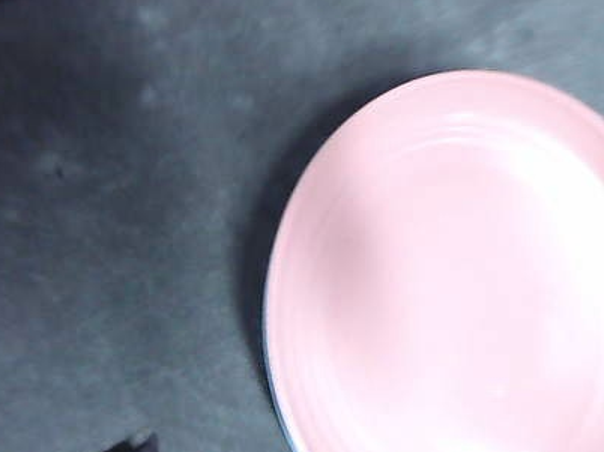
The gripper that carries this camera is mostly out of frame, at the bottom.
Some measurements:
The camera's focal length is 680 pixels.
Prompt: How far forward is the pink plate at <486, 326>, measured from the fingertips along where the gripper points? [inches] Number only.
Response: 6

Prompt: So is the pink plate at <486, 326> left of the fingers, or right of them?
Response: right

